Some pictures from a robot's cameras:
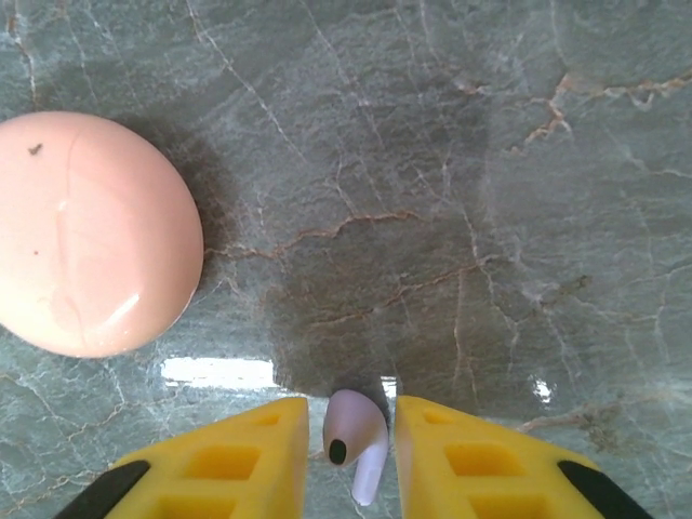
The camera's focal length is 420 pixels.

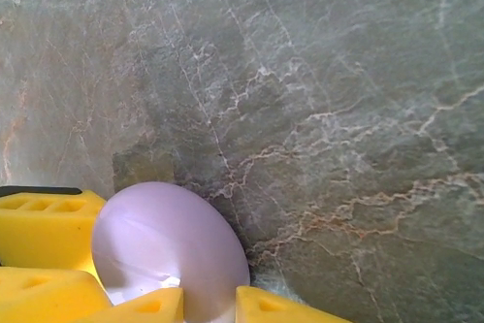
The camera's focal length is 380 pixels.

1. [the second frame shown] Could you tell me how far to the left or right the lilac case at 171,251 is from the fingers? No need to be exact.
1 centimetre to the left
